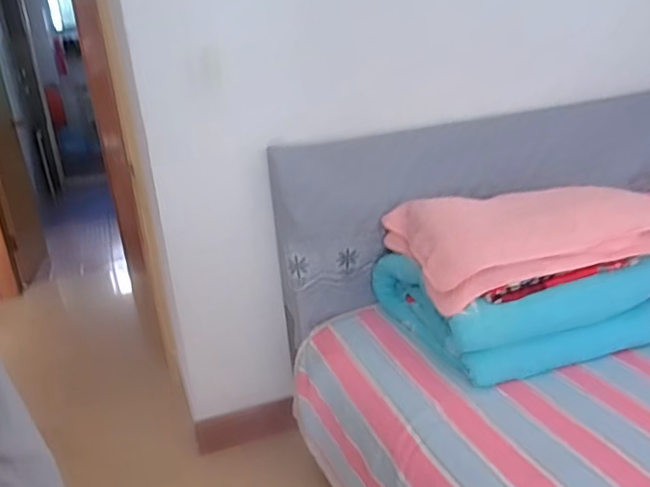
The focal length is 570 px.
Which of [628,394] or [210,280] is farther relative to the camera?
[210,280]

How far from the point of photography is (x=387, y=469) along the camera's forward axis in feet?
4.37

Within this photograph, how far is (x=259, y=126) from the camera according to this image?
5.756ft

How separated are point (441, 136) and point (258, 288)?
30.88 inches

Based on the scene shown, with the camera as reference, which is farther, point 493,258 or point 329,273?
point 329,273

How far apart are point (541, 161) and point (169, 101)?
1.25m

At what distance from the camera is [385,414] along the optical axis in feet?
4.64

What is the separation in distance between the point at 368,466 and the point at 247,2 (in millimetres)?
1291

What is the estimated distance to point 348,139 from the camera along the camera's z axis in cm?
181.6

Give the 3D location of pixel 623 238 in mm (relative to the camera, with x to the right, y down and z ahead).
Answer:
(768, -13, 1558)

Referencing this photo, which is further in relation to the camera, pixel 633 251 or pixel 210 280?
pixel 210 280

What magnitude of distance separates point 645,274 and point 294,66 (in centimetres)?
112.9

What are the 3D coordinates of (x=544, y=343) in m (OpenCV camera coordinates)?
(0.562, 0.259, 1.527)

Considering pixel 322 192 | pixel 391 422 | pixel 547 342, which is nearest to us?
pixel 391 422

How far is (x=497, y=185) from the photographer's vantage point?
79.01 inches

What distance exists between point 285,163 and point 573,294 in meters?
0.87

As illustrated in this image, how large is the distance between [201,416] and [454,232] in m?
1.07

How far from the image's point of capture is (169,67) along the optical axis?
164.7cm

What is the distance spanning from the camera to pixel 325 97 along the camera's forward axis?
5.763 ft

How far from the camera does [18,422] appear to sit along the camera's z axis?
2.719ft

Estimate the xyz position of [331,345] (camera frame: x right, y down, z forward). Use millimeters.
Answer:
(16, 305, 1708)

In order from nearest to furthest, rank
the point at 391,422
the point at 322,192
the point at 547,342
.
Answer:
the point at 391,422 < the point at 547,342 < the point at 322,192

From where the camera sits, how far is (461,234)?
150.2 centimetres
